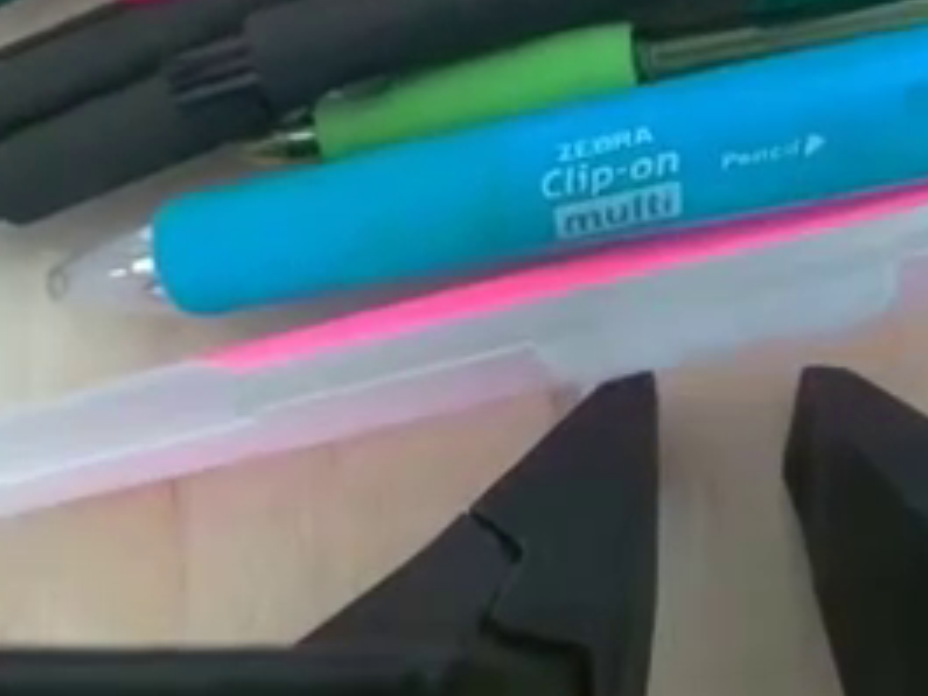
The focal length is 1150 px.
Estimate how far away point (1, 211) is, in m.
0.12
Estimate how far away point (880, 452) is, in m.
0.09
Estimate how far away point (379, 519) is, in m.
0.12
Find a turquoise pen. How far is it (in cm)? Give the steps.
Position in the image: (915, 106)
Endpoints: (851, 44), (881, 188)
Apparent size = sqrt((881 - 851)^2 + (188 - 44)^2) = 147 px
True size: about 1.3 cm
Distance from the camera = focal length * true size / apparent size = 1150 * 1.3 / 147 = 10.2 cm
